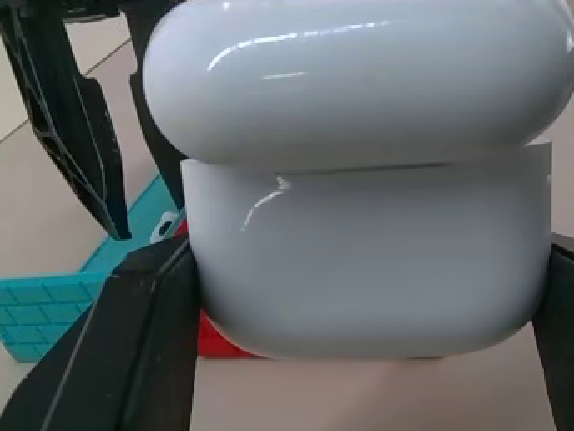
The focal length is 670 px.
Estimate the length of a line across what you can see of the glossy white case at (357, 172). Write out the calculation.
Actual span ~ 4.7 cm
Edges: (183, 188), (551, 156)
Span in pixels = sqrt((551 - 183)**2 + (188 - 156)**2) = 369 px
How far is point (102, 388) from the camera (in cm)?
6.4
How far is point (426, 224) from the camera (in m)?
0.082
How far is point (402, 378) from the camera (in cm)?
15.5
